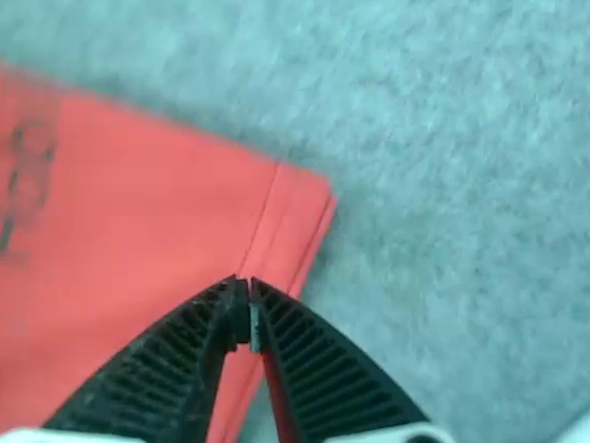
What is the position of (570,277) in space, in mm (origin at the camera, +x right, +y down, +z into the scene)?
(100, 20, 175)

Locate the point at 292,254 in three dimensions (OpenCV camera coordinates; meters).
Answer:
(-0.001, 0.011, 0.159)

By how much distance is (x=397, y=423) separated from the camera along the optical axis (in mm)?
83

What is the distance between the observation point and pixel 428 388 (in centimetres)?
18.1

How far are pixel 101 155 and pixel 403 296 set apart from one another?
0.372 ft

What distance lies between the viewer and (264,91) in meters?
0.156

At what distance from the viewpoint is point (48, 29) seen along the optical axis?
0.147 metres

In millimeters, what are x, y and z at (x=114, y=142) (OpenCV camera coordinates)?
(-57, -25, 152)

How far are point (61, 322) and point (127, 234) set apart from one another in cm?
3.9

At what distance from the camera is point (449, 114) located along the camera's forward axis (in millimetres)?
161

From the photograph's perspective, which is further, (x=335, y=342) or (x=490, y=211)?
(x=490, y=211)

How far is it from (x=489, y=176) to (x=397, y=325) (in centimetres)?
6.2

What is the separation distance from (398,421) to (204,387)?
0.040 meters

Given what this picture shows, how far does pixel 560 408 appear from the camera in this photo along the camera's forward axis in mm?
186

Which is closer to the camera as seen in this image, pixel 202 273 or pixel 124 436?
pixel 124 436

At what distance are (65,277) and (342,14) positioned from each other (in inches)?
4.89

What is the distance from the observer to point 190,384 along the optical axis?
0.091m

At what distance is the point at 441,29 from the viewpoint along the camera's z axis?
15.6cm

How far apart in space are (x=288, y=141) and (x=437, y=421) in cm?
12.1

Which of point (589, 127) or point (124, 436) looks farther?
point (589, 127)

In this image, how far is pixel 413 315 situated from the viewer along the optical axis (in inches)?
6.87
